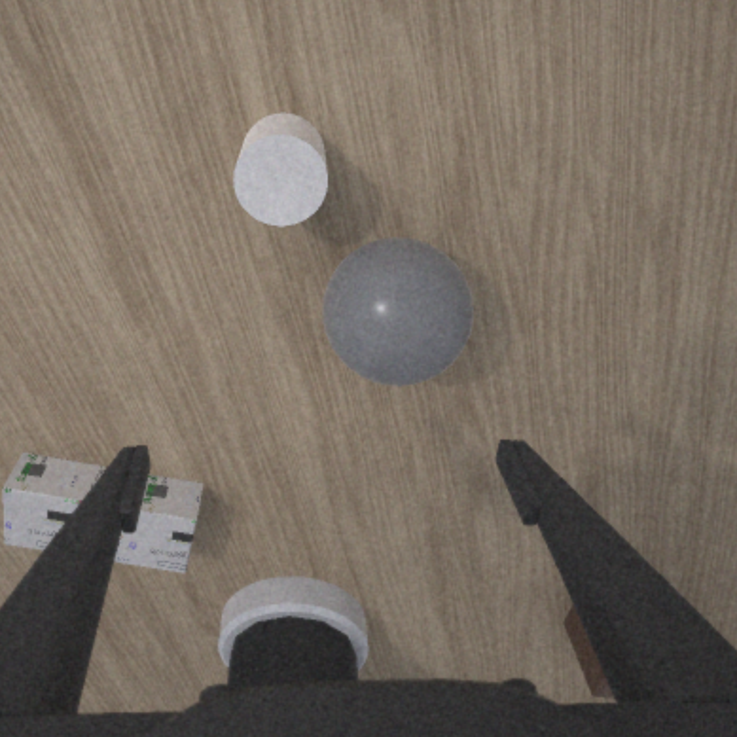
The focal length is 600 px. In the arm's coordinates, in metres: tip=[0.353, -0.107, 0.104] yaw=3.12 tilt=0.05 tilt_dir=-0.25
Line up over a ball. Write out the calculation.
Ball: at (398, 311)
Spot straight below the gripper: (313, 225)
Error right in the picture ≈ 0.028 m
Error up in the picture ≈ -0.009 m
Picture right, in the arm's axes = (cos(yaw), sin(yaw)) = (cos(3.12), sin(3.12)) = (-1.000, 0.022)
Picture up, in the arm's axes = (-sin(yaw), cos(yaw)) = (-0.022, -1.000)
Move = error right · picture right + error up · picture up = 0.028 · (-1.000, 0.022) + (-0.009) · (-0.022, -1.000) = (-0.028, 0.010) m
New position = tip + move = (0.353, -0.107) + (-0.028, 0.010) = (0.325, -0.097) m
Distance to move = √((-0.028)² + 0.010²) = 0.030 m
Lined up before the move (within 0.02 m)? 0.030 ≥ 0.02, so no
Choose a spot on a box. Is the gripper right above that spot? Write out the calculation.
Box: at (65, 484)
Spot straight below the gripper: (313, 225)
Error right in the picture ≈ -0.121 m
Error up in the picture ≈ -0.132 m
Picture right, in the arm's axes = (cos(yaw), sin(yaw)) = (cos(3.12), sin(3.12)) = (-1.000, 0.022)
Picture up, in the arm's axes = (-sin(yaw), cos(yaw)) = (-0.022, -1.000)
Move = error right · picture right + error up · picture up = -0.121 · (-1.000, 0.022) + (-0.132) · (-0.022, -1.000) = (0.124, 0.129) m
New position = tip + move = (0.353, -0.107) + (0.124, 0.129) = (0.477, 0.022) m
Distance to move = √(0.124² + 0.129²) = 0.179 m
Lined up (within 0.02 m)? 0.179 ≥ 0.02, so no
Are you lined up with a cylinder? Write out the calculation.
Cylinder: at (281, 171)
Spot straight below the gripper: (313, 225)
Error right in the picture ≈ -0.012 m
Error up in the picture ≈ 0.033 m
Picture right, in the arm's axes = (cos(yaw), sin(yaw)) = (cos(3.12), sin(3.12)) = (-1.000, 0.022)
Picture up, in the arm's axes = (-sin(yaw), cos(yaw)) = (-0.022, -1.000)
Move = error right · picture right + error up · picture up = -0.012 · (-1.000, 0.022) + 0.033 · (-0.022, -1.000) = (0.011, -0.033) m
New position = tip + move = (0.353, -0.107) + (0.011, -0.033) = (0.364, -0.140) m
Distance to move = √(0.011² + (-0.033)²) = 0.035 m
Lined up (within 0.02 m)? 0.035 ≥ 0.02, so no
